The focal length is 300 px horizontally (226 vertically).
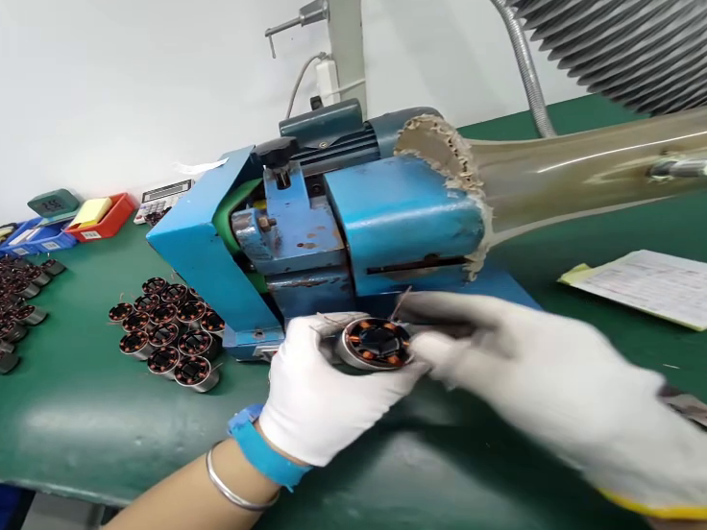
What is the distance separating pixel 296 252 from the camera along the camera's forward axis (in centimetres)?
23.2

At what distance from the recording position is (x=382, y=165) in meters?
0.301

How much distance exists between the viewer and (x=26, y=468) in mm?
215

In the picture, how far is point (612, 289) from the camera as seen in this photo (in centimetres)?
41.1

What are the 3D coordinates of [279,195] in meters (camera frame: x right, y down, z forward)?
(-0.066, -0.088, 0.294)

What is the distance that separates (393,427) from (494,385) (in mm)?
241

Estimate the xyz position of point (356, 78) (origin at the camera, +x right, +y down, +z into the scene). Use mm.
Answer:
(-3, -404, 572)

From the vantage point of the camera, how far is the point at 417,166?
0.929ft

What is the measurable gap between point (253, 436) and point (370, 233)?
20.3 centimetres

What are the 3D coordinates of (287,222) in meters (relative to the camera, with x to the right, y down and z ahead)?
(-0.052, -0.048, 0.262)

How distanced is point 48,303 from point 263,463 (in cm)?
63.9

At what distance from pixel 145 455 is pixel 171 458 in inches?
1.17

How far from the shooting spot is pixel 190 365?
0.965 feet

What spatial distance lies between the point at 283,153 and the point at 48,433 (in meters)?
0.518

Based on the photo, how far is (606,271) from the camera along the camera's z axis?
0.433 m

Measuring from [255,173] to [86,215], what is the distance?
0.639 metres

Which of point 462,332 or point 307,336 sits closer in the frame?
point 307,336

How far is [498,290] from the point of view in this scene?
0.347 m

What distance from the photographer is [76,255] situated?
23.70 inches
